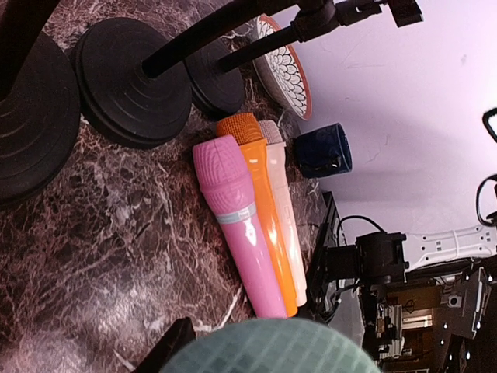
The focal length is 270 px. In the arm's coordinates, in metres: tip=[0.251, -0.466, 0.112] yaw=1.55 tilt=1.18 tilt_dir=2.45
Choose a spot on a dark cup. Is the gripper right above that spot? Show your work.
Dark cup: pixel (323, 155)
Where the gripper would land: (117, 308)
Error right in the image ≈ 0.296 m
Error up in the image ≈ 0.225 m
Image right, in the arm's axes = (cos(yaw), sin(yaw)) = (cos(1.55), sin(1.55)) = (0.021, 1.000)
Image up, in the arm's axes = (-sin(yaw), cos(yaw)) = (-1.000, 0.021)
Move = error right × image right + error up × image up = 0.296 × (0.021, 1.000) + 0.225 × (-1.000, 0.021) = (-0.219, 0.301) m
New position = tip + move = (0.251, -0.466) + (-0.219, 0.301) = (0.032, -0.165) m
Length of the move = √((-0.219)² + 0.301²) = 0.372 m
Lined up (within 0.02 m)? 0.372 ≥ 0.02, so no
